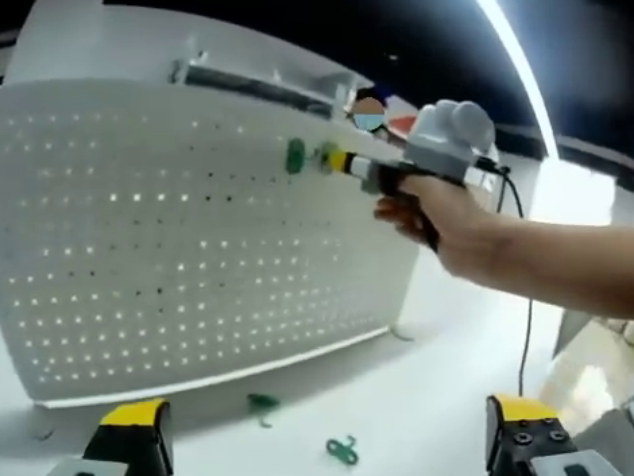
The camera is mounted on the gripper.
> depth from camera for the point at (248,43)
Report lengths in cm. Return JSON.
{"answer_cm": 244.0}
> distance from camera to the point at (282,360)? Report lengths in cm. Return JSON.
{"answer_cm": 42.9}
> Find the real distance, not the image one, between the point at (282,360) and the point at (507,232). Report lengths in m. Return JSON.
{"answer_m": 0.375}
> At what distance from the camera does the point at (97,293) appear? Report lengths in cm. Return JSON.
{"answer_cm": 23.3}
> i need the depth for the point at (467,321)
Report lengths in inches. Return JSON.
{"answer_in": 28.0}
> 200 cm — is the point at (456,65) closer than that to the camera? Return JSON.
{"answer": false}
